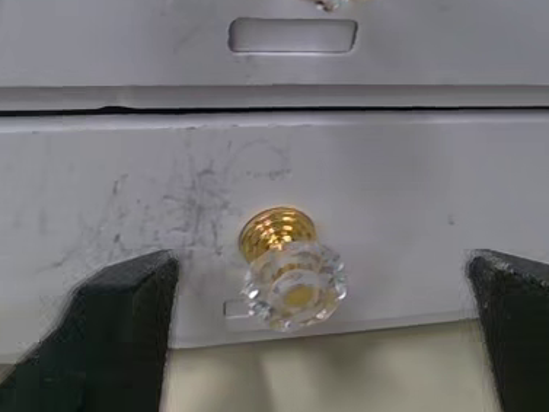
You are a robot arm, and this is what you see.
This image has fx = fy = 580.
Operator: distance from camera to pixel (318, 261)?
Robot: 96 mm
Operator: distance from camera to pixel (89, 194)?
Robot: 94 mm
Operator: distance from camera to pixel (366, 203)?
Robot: 107 mm
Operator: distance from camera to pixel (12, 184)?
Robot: 90 mm
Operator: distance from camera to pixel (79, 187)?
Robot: 93 mm
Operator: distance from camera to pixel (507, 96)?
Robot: 101 mm
